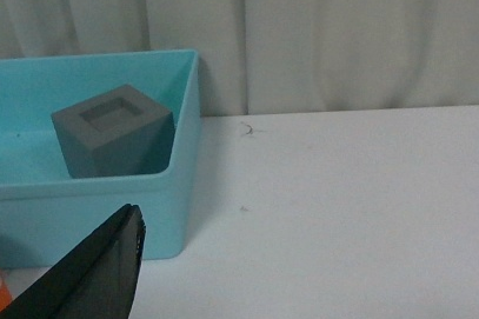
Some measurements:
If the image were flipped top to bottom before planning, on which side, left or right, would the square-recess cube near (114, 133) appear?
left
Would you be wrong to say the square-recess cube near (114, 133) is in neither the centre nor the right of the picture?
no
